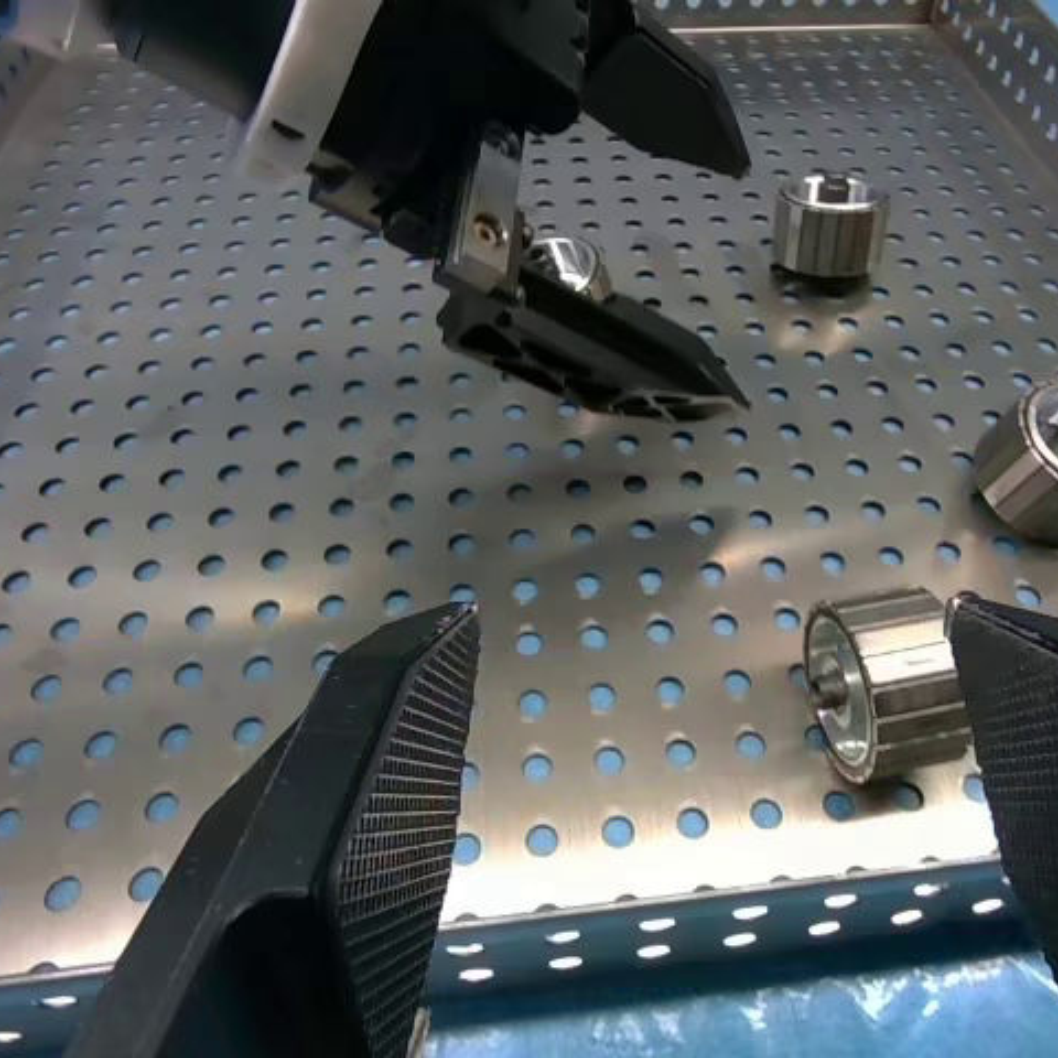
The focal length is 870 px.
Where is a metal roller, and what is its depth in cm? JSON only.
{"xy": [882, 682], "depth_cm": 15.8}
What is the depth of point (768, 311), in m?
0.281
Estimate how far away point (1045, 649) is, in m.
0.085
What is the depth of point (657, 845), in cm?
17.2
